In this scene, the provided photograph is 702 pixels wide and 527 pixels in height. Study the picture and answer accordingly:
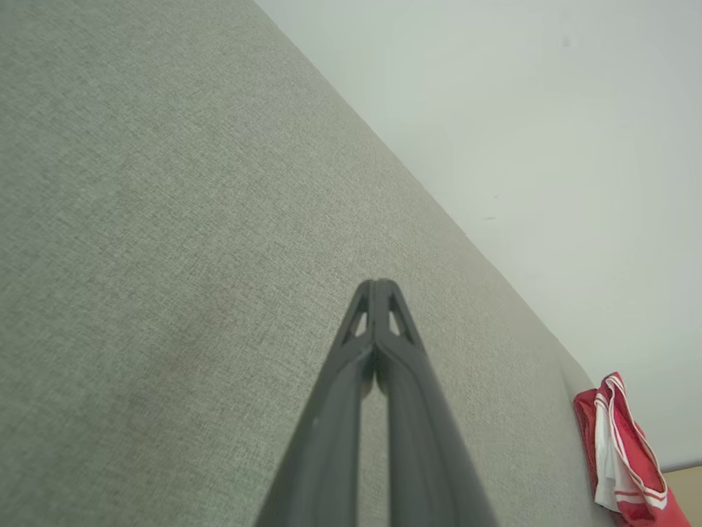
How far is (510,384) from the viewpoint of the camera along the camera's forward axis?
1.077ft

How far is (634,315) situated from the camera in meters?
0.758

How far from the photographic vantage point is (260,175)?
21.6 centimetres

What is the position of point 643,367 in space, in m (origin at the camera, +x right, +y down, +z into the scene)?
(0.741, 0.265, 0.864)

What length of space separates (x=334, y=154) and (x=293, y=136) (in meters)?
0.042

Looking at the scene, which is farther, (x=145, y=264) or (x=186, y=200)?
(x=186, y=200)

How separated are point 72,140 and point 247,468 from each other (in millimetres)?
153

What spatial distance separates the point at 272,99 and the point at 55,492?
0.250 meters

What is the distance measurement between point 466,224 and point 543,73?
0.274 metres

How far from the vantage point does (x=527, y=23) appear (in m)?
0.453

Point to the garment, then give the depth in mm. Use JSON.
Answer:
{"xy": [624, 458], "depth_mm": 377}

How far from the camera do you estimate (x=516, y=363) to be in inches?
14.28

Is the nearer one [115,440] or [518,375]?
[115,440]

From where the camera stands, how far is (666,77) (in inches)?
18.23

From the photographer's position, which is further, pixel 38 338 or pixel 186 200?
pixel 186 200

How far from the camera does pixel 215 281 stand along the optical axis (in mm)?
168

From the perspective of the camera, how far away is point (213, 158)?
19.8 centimetres

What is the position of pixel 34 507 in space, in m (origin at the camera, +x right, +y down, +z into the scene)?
(-0.091, 0.070, 0.103)
